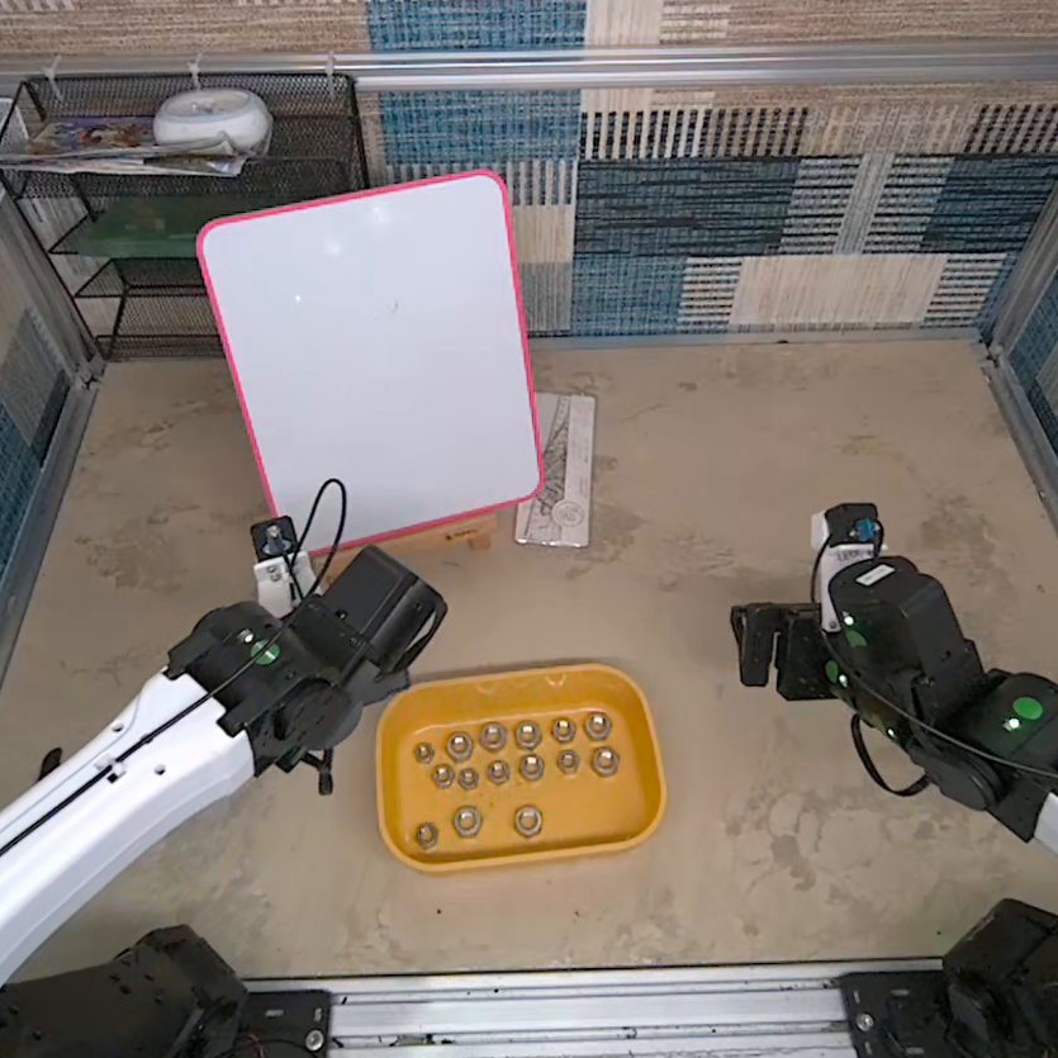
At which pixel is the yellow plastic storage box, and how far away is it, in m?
(530, 764), 0.878 m
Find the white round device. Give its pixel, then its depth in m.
(228, 119), 0.901 m
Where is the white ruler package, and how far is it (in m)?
(558, 513), 1.056 m
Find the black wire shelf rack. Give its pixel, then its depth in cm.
(119, 176), 81.6 cm
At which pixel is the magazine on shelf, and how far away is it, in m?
(67, 147), 0.925 m
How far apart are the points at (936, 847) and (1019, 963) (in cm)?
19.9
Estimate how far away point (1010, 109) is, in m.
1.025
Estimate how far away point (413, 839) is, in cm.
83.7
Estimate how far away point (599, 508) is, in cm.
106.9
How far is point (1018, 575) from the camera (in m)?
1.021
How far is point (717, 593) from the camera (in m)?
1.002
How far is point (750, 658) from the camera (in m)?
0.724
